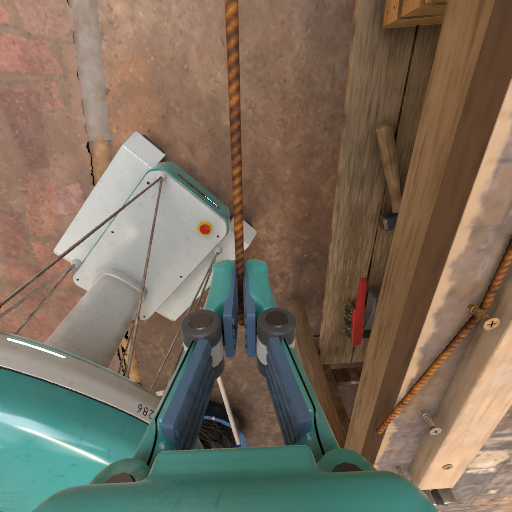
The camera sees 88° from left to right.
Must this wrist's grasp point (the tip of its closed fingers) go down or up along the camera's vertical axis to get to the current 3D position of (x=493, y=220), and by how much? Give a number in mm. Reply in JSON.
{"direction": "up", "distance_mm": 37}

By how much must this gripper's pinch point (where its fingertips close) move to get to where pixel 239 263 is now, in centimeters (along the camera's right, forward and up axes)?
(0.0, -0.9, 1.6)

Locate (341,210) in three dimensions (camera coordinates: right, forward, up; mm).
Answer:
(231, 718, 123)

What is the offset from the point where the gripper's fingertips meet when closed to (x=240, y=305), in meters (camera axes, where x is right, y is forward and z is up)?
(0.000, 0.003, -0.006)

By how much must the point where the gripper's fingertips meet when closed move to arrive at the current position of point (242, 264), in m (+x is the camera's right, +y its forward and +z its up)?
(0.001, -0.008, 0.015)

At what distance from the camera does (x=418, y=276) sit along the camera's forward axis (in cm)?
16.5

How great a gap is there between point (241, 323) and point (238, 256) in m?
0.042

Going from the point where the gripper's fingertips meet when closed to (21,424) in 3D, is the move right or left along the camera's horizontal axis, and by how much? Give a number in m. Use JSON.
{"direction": "left", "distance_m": 0.194}

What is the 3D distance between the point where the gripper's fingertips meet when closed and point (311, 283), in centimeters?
113.7

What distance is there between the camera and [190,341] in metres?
0.094

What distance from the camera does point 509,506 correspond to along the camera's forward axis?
1.016 feet

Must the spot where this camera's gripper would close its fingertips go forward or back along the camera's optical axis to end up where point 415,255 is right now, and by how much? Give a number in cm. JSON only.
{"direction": "forward", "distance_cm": 8.8}

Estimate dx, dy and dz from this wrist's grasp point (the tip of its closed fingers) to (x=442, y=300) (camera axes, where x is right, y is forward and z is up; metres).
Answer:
(0.115, 0.018, -0.006)

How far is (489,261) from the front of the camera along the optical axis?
0.463ft

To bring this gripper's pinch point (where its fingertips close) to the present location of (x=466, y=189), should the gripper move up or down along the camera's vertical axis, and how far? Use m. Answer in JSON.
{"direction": "up", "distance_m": 0.051}

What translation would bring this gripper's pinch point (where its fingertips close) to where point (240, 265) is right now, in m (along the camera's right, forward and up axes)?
(0.000, -0.009, 0.015)

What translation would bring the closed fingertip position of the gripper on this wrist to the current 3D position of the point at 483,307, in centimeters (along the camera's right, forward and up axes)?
(13.8, 1.8, -1.0)

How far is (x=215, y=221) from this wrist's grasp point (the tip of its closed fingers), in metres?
0.725
